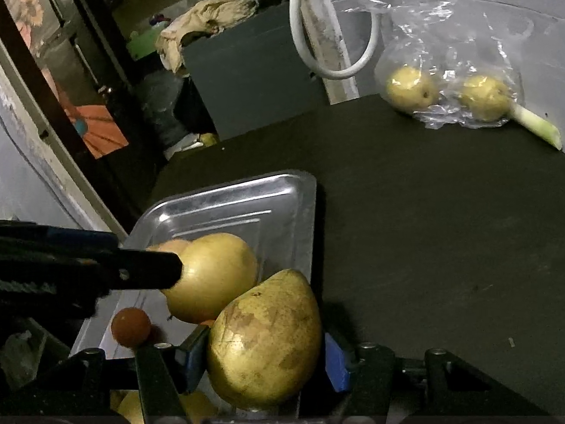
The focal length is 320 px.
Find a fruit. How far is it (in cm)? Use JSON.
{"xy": [265, 341], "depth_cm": 11.9}
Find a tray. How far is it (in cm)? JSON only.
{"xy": [270, 211], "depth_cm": 29.7}
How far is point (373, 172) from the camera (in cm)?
28.9
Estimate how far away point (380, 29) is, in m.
0.48
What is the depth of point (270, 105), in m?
1.05
